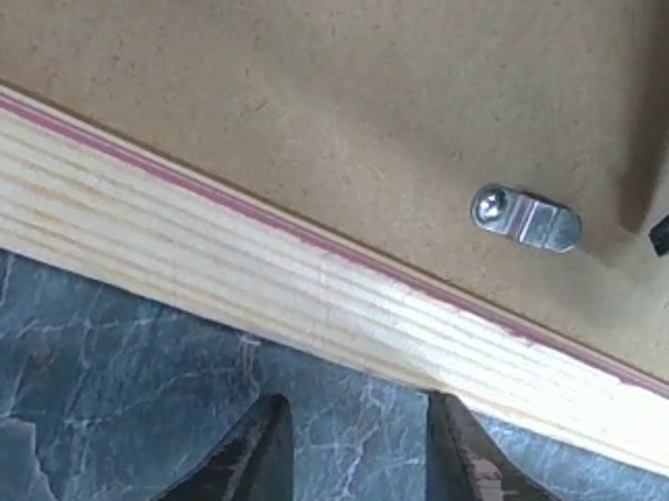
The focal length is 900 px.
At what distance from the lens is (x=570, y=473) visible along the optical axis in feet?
0.65

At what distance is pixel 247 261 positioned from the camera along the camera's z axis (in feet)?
0.40

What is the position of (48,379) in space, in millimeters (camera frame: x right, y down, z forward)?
(-43, 20, 135)

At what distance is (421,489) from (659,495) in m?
0.07

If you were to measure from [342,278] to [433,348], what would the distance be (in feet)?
0.07

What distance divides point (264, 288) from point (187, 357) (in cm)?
2.8

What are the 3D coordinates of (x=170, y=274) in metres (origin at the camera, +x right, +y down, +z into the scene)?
(-0.021, 0.003, 0.116)

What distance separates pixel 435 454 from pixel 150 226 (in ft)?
0.16

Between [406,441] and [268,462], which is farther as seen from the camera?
[406,441]

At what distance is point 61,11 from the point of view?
11.0 cm

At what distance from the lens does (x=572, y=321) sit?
0.17 m

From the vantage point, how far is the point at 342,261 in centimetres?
12.8

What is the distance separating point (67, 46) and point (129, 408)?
0.194ft

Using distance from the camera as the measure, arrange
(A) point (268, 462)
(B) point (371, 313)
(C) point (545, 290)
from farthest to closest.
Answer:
(C) point (545, 290) > (B) point (371, 313) > (A) point (268, 462)

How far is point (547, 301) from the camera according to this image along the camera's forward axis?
0.533 feet

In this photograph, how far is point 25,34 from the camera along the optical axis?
0.356ft

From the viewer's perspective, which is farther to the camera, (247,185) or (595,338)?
(595,338)

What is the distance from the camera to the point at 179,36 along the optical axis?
0.383 feet

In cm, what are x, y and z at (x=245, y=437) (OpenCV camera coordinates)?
(-1.2, 2.5, 11.9)

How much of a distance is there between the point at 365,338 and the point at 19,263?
0.05 meters

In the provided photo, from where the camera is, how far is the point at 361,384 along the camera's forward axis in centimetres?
16.2

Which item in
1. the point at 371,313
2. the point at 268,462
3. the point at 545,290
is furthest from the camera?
the point at 545,290
